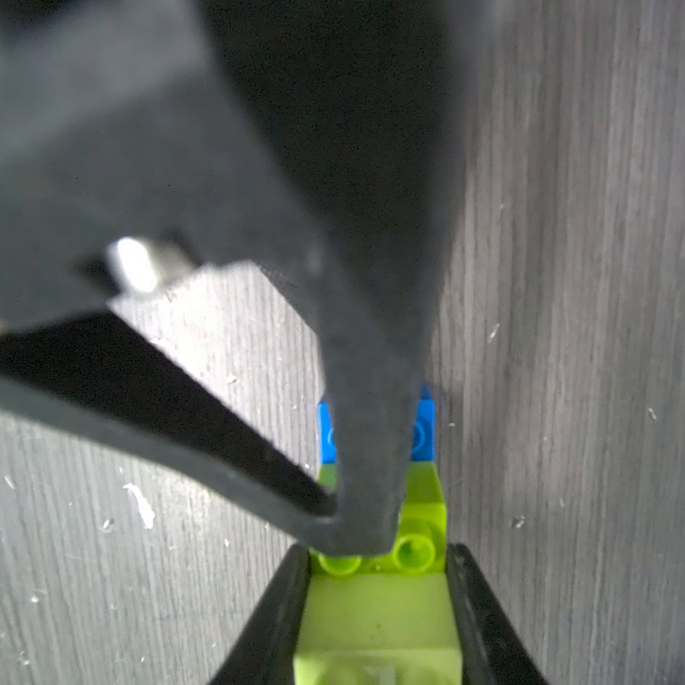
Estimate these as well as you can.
Question: Relative to the gripper, how far over to the left or right is the pale yellow-green brick located at [376, 616]?
Answer: left: 3 mm

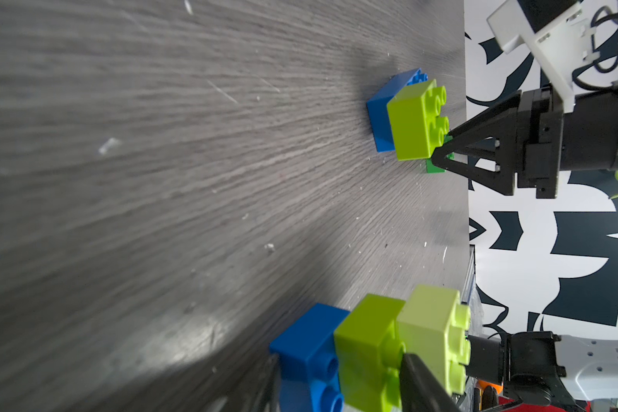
Question: Relative to the gripper, how far over to the left or right is the small blue brick located at [308, 374]?
Answer: left: 7 mm

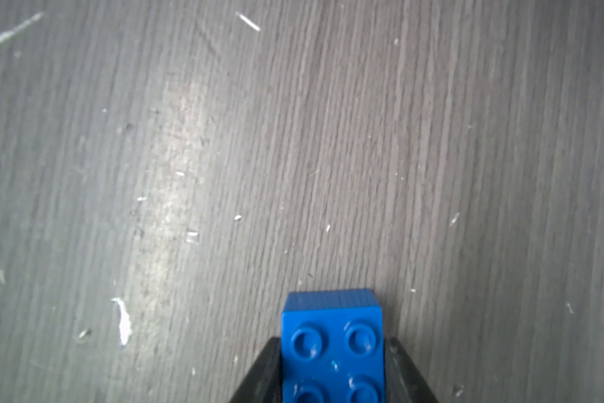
Question: Relative to the gripper, how far over to the left or right is the small blue lego brick located at [333, 364]?
Answer: left: 3 mm

